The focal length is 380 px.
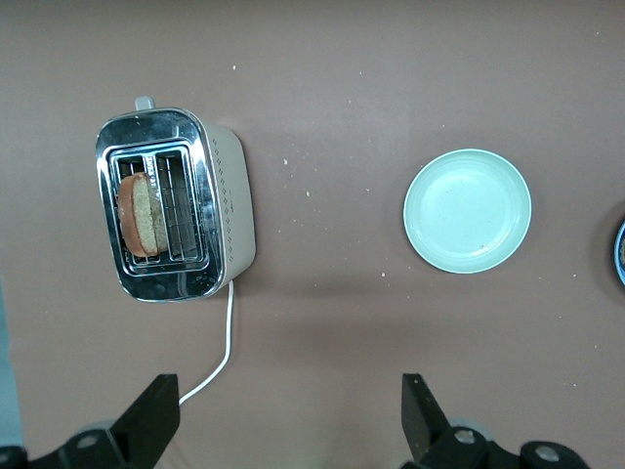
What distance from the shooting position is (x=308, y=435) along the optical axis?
27.72 inches

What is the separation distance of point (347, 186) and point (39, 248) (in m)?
0.586

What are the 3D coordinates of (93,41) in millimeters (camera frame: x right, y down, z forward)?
(-381, -337, 641)

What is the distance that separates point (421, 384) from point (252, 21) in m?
0.639

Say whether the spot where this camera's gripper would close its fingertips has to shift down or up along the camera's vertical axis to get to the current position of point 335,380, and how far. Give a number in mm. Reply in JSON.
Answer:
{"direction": "down", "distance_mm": 194}

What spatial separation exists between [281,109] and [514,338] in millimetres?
551

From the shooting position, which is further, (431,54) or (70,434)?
(70,434)

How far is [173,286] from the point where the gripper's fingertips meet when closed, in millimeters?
373

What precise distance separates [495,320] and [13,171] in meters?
0.902

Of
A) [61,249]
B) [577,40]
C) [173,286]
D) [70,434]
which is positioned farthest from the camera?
[70,434]

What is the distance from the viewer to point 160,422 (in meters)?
0.133

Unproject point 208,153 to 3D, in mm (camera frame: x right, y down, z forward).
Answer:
(-135, -106, 473)

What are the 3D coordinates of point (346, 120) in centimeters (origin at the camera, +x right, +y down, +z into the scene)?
(5.0, -19.3, 61.9)

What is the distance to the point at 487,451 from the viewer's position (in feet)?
0.323

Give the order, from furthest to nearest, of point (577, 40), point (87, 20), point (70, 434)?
point (70, 434)
point (87, 20)
point (577, 40)

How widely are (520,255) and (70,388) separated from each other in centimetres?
87.3

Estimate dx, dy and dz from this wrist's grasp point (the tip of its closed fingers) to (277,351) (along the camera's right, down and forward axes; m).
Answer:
(-0.059, 0.142, 0.522)

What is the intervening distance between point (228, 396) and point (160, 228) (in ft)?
1.264

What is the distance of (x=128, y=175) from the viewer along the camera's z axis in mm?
489

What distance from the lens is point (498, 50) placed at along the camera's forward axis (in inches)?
22.92

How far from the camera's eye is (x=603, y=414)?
2.113 ft

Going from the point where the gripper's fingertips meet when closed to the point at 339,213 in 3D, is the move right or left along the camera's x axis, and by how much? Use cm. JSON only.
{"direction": "right", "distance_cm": 5.0}

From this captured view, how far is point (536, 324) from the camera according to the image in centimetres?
63.4

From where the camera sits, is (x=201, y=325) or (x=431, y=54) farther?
(x=201, y=325)

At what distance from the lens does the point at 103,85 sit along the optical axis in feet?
2.133

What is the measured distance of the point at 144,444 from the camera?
4.75 inches
